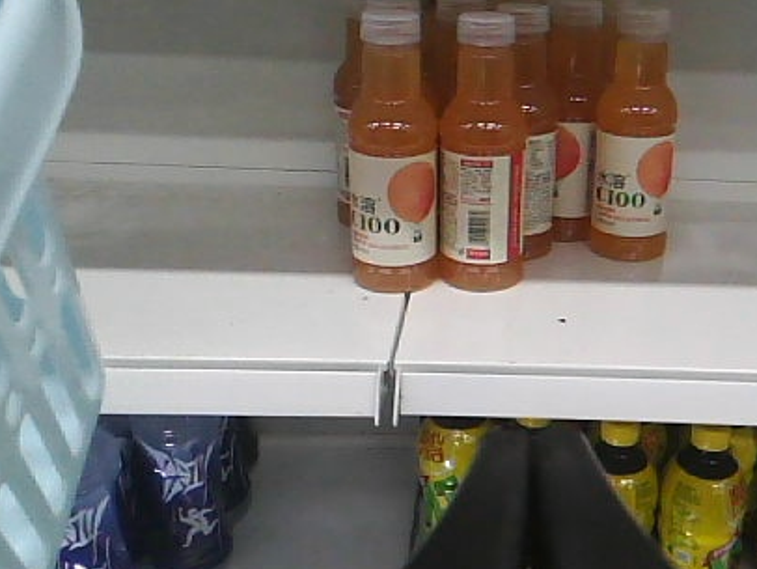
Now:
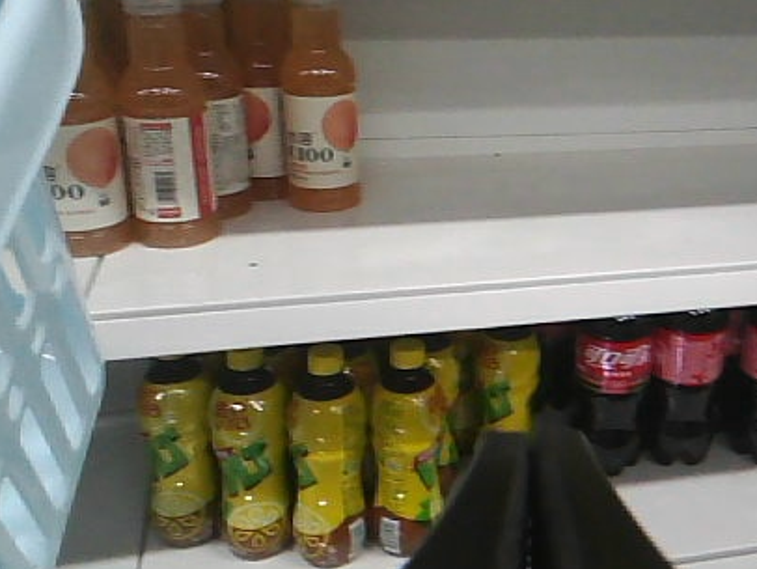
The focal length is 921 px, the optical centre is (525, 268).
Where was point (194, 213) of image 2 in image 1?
[502, 256]
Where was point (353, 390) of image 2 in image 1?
[646, 466]
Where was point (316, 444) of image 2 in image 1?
hidden
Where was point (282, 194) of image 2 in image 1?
[581, 237]
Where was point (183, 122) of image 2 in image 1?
[505, 160]
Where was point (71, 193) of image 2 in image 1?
[388, 227]
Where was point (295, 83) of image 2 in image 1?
[613, 120]
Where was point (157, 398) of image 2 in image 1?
[442, 441]
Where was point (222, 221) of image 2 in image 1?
[524, 263]
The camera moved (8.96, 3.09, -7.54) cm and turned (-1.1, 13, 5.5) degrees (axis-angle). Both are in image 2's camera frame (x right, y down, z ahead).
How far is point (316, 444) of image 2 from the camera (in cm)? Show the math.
Same point in image 1: hidden, so can't triangulate
Depth ≈ 78.0 cm
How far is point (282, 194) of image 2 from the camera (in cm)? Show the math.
Same point in image 1: (581, 237)
Lens distortion: small
Corrected for the turn = (581, 237) rotated by (1.1, -13, -5.5) degrees = (367, 224)
Parallax in x = 367 − 282 = 85 px
Pixels from centre = 367 − 525 = -158 px
Depth = (focal length × move right − pixels from centre × move ahead) ÷ parallax = (921 × 8.96 − (-158) × (-7.54)) ÷ 85 = (8252.16 − 1191.32) ÷ 85 = 7060.84 ÷ 85 = 83.1 cm
